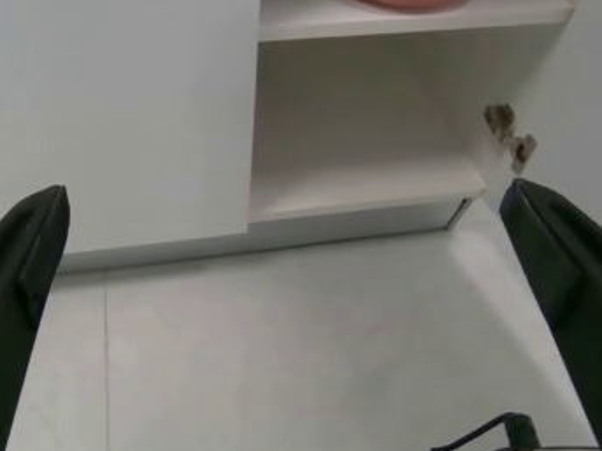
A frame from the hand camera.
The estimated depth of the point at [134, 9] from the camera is 0.546 meters.
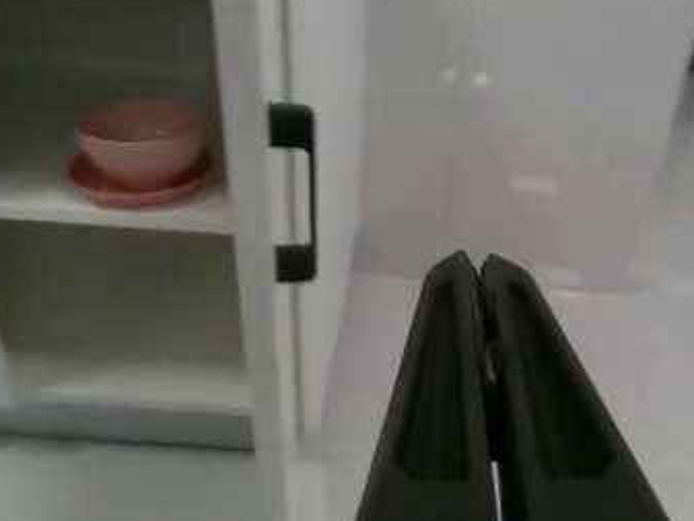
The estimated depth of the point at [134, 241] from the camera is 1.250 meters.
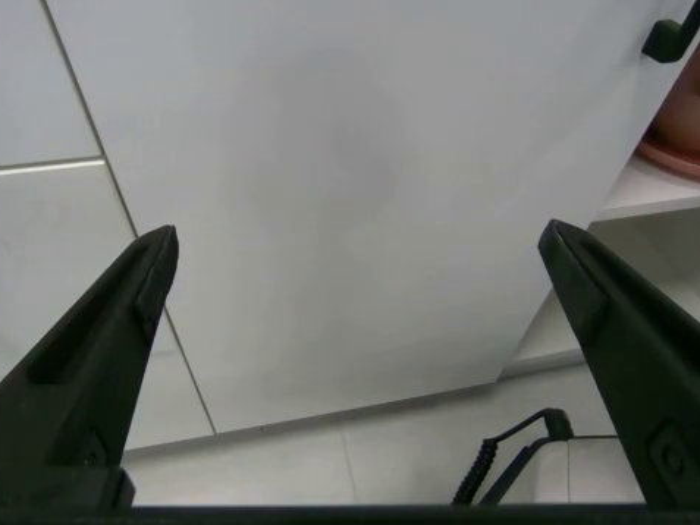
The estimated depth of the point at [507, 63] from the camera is 0.300 meters.
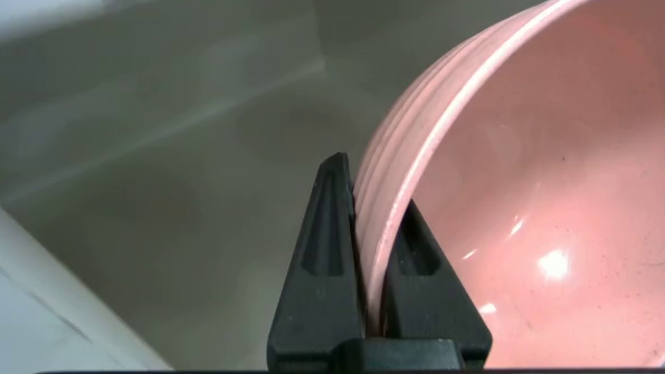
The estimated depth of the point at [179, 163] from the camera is 0.535 meters.
